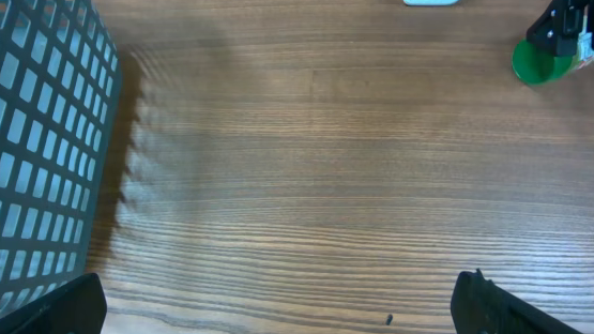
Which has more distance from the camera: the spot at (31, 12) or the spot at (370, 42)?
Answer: spot at (370, 42)
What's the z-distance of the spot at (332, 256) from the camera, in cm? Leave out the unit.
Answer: 43.0
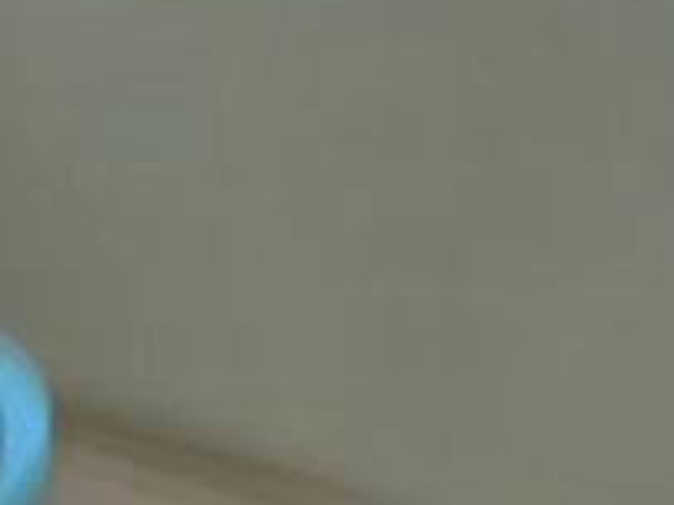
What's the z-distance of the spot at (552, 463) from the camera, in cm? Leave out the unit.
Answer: 72.6
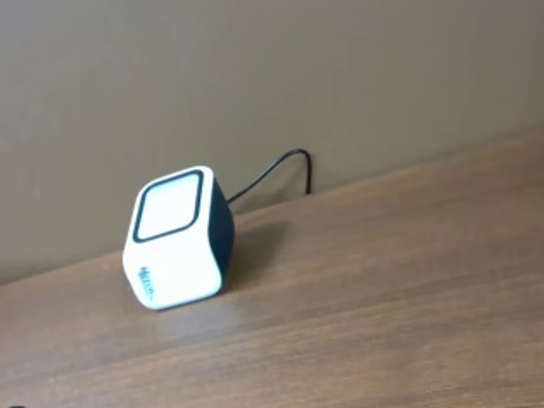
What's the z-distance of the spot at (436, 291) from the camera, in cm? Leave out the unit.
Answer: 39.9
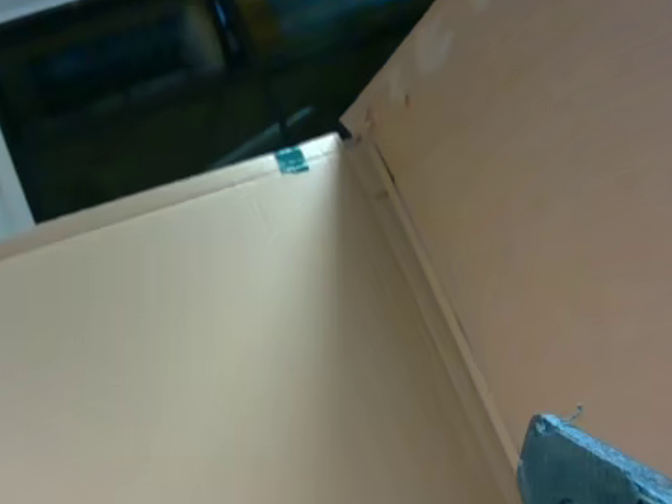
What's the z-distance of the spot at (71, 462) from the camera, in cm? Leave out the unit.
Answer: 77.8
